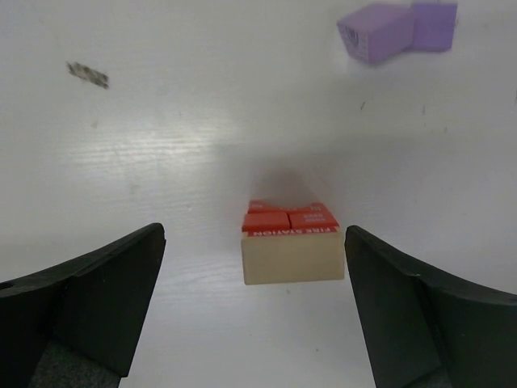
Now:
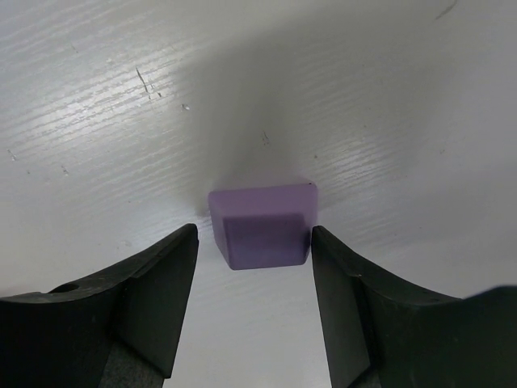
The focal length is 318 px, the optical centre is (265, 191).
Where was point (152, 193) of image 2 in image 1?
[486, 158]
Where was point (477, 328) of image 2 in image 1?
on the gripper
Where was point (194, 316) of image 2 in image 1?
[459, 259]
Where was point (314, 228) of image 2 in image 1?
on the gripper
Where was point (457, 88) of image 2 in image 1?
out of view
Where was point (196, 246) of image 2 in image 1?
on the gripper
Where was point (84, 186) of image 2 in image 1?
[452, 141]
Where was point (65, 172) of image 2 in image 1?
[447, 130]
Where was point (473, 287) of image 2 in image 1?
out of view
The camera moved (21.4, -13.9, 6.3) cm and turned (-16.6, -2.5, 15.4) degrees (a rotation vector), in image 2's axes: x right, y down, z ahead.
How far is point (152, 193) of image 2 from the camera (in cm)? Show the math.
Same point in image 1: (486, 158)
Lens distortion: small
Without the rotation = (486, 158) rotated by (16.6, 2.5, -15.4) degrees = (500, -14)
Parallax in x = 500 - 152 = 348 px
Pixels from centre = 500 - 265 = 235 px
Depth = (focal length * move right - pixels from centre * move ahead) / parallax = (318 * 21.4 - 235 * 6.3) / 348 = (6805.2 - 1480.5) / 348 = 5324.7 / 348 = 15.3 cm
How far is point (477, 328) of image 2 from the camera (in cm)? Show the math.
Same point in image 1: it moves with the camera, so can't triangulate
Estimated depth: about 3.8 cm
